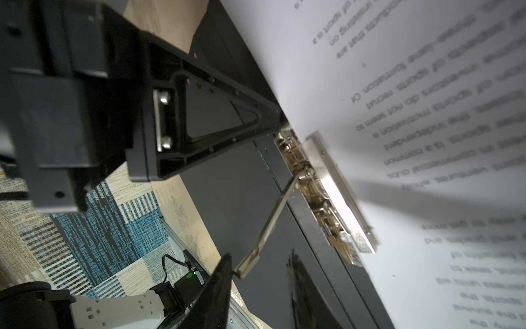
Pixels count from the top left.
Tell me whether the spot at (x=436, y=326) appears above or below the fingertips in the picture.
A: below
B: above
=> A
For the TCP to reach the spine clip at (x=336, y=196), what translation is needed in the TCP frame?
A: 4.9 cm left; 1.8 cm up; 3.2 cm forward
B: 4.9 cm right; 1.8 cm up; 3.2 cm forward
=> B
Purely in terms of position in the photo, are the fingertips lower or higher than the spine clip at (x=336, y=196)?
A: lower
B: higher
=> A
